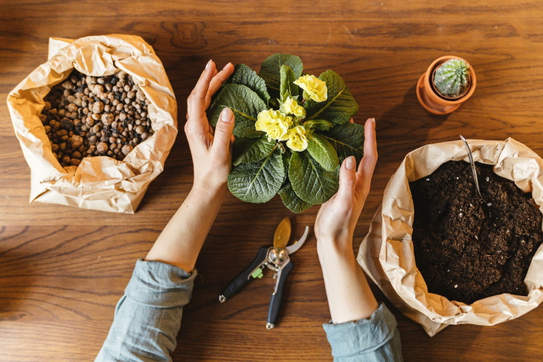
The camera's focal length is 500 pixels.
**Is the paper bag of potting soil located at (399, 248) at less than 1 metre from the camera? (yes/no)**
yes

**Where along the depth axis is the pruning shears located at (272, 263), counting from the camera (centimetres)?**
~82.6 centimetres

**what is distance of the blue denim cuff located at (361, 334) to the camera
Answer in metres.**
~0.741 metres

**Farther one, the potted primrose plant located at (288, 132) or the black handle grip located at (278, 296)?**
the black handle grip

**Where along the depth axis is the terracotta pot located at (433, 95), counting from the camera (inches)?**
~31.3 inches

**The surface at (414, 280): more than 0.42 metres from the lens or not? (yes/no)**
yes

